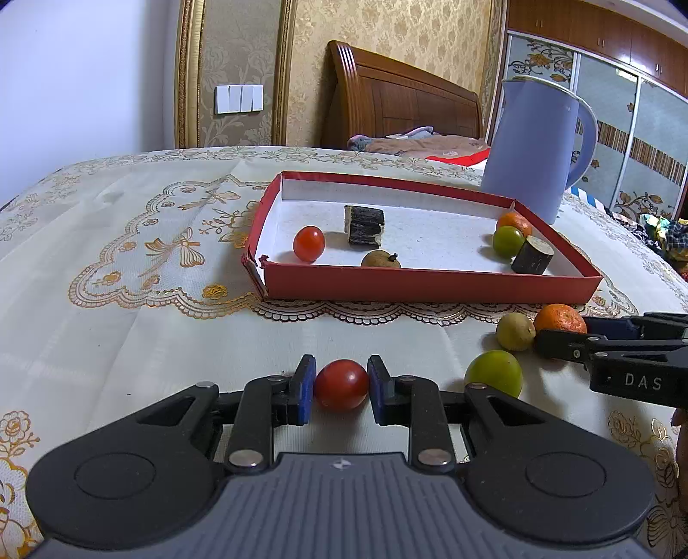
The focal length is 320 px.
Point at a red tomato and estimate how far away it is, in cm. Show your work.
Position in the image: (341, 385)
Opposite edges: (341, 359), (341, 412)
Size in pixels = 412 − 359 = 53 px
Real size ≈ 2.3 cm
Distance = focal length × real size ÷ size in pixels = 320 × 2.3 ÷ 53 = 13.9 cm
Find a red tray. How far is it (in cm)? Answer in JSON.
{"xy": [426, 284], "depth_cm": 21.8}
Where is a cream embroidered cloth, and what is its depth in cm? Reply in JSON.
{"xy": [129, 258], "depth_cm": 24.2}
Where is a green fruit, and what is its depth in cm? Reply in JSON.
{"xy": [508, 241], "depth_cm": 29.5}
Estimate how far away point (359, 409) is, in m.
0.16
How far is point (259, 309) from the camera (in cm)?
21.1
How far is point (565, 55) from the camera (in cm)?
215.2
